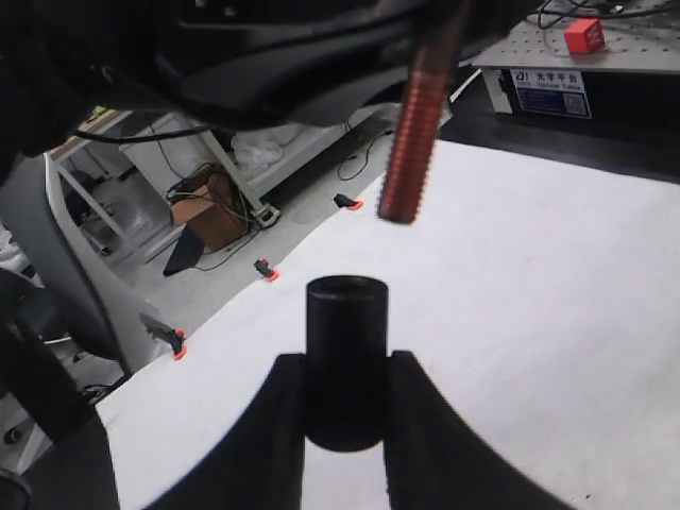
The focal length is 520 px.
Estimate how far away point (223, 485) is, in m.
0.071
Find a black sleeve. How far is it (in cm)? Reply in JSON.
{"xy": [346, 339], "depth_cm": 10.7}
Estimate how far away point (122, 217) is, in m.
3.147
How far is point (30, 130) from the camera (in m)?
0.166
